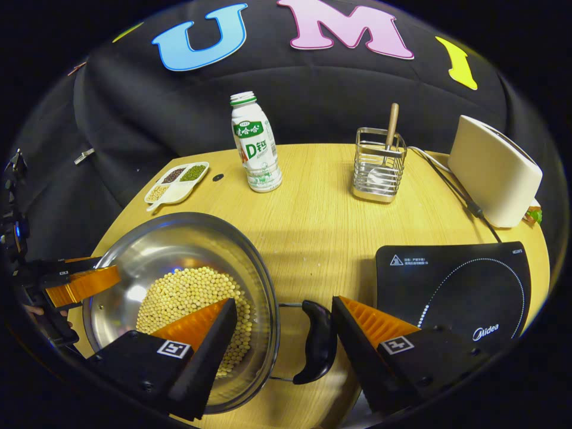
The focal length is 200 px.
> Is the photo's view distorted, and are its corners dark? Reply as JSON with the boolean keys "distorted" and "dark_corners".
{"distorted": true, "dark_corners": true}
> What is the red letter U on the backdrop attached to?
The letter U is blue, not red, and it is on the dark cloth behind the table.
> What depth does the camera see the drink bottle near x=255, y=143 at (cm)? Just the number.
28.6
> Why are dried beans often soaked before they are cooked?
To soften them and shorten the cooking time.
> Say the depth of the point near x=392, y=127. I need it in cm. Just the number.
26.8
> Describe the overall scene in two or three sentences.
A robot's gripper with orange fingers is working over a light wooden table set up with kitchen items in front of a dark cloth. Among the things on the table are a metal pan of pale round beans, a bottle, a wire basket and a black cooktop. Large colourful letters hang on the cloth behind.
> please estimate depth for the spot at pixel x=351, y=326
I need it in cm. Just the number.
9.2
